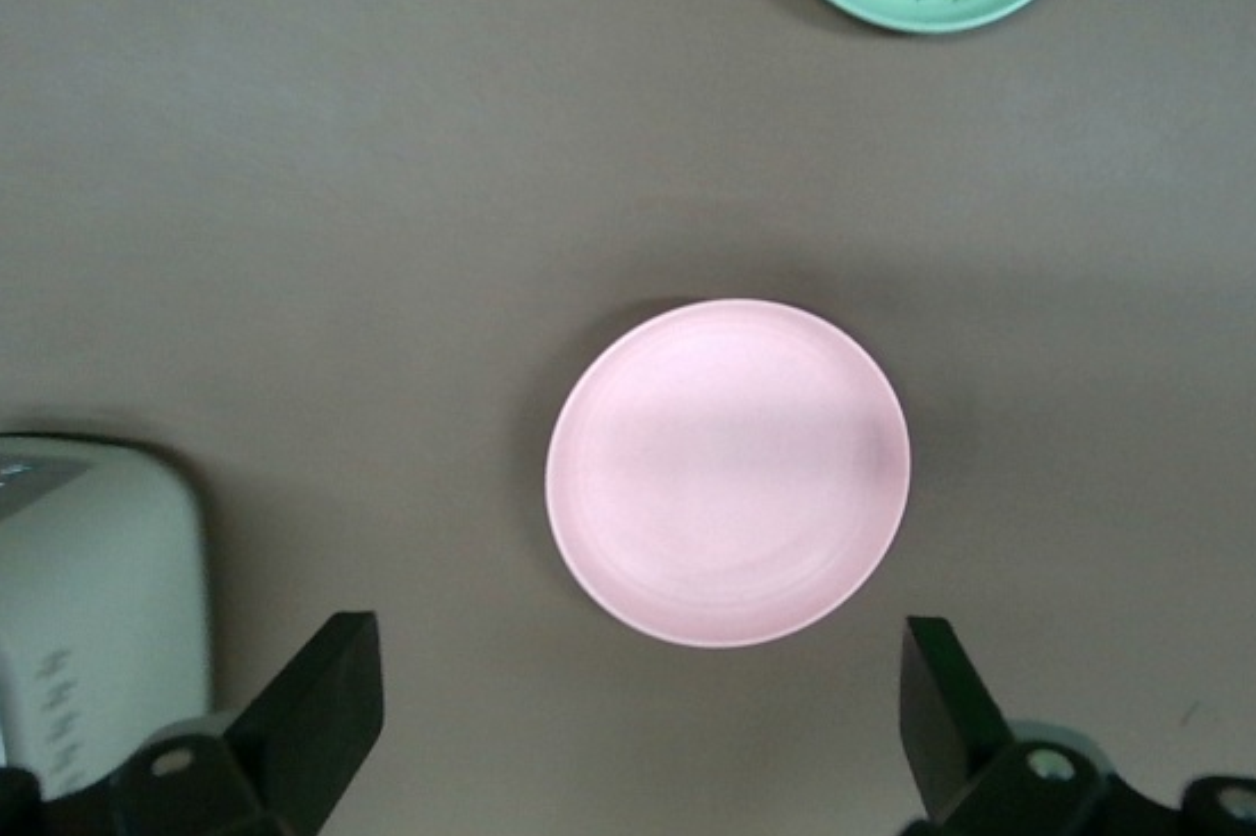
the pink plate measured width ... 19.6cm
